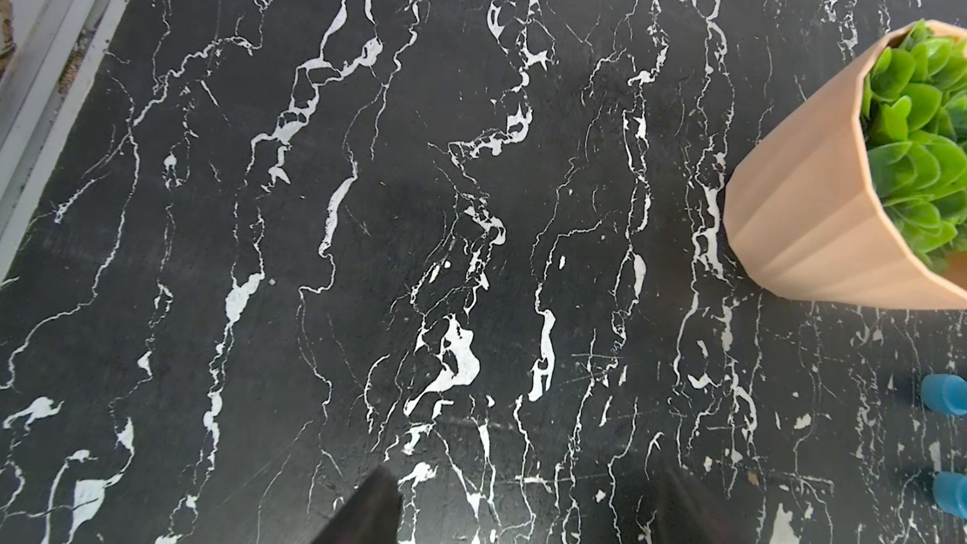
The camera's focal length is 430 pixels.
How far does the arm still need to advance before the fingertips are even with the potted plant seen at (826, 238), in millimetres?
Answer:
Looks like 130 mm.
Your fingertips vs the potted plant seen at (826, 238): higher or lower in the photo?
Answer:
The fingertips are lower in the photo.
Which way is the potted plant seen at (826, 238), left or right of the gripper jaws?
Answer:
The answer is right.
